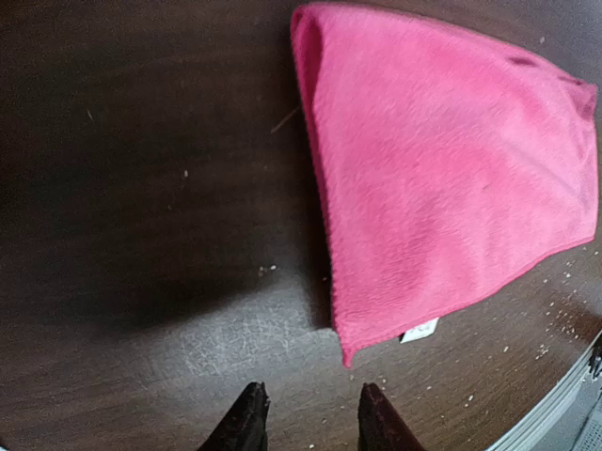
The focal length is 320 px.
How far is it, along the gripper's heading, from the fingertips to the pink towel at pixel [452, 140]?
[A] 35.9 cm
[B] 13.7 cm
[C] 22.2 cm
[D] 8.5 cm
[D]
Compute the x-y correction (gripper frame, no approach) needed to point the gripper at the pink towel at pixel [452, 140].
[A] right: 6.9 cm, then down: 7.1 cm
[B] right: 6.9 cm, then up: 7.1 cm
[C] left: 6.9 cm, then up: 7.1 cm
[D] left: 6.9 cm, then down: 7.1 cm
[B]
